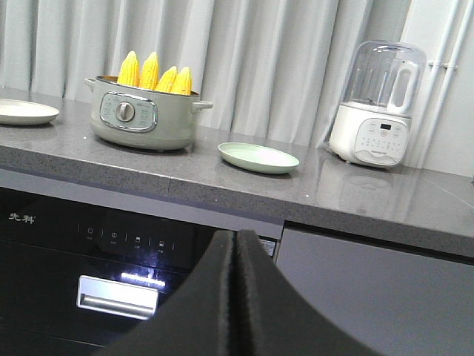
Determine the length of the white blender-like appliance. (in millimetres) 357 mm
Which is the closer of the two, the corn cob at 149,78 or the pot? the pot
is the white blender-like appliance thinner than 100 mm across no
